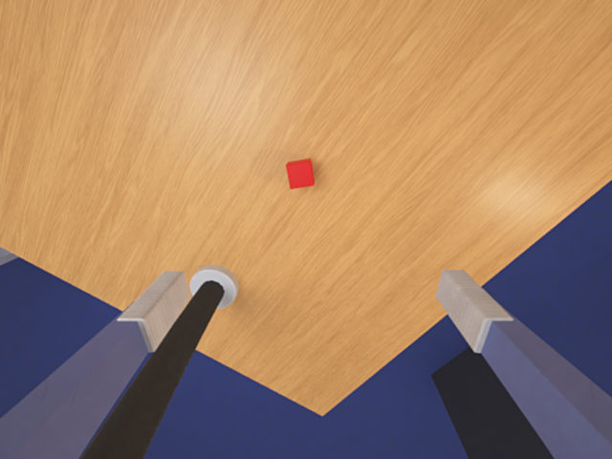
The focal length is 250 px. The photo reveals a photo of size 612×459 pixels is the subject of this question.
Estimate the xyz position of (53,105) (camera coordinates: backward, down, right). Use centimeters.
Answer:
(-39.2, -19.2, -39.1)

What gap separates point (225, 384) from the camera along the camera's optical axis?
181.9 centimetres

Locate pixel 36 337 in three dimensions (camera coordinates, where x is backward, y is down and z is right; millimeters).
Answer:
(-1724, 732, -1831)

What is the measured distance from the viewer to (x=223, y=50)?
0.35 metres

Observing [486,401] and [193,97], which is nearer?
[193,97]

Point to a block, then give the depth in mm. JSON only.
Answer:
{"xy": [300, 173], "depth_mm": 377}

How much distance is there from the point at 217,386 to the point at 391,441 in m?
1.41

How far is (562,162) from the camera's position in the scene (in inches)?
15.32

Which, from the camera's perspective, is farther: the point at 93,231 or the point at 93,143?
the point at 93,231

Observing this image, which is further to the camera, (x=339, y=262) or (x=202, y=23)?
(x=339, y=262)

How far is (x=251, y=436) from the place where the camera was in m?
2.03

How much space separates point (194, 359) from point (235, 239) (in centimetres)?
166.4

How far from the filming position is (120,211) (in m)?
0.45

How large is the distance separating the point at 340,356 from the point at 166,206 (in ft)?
1.54

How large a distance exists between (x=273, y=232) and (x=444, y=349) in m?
1.66

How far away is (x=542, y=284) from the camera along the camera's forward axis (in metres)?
1.40

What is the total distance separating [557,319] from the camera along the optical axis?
147.8cm

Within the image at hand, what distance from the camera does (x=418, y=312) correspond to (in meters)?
0.51
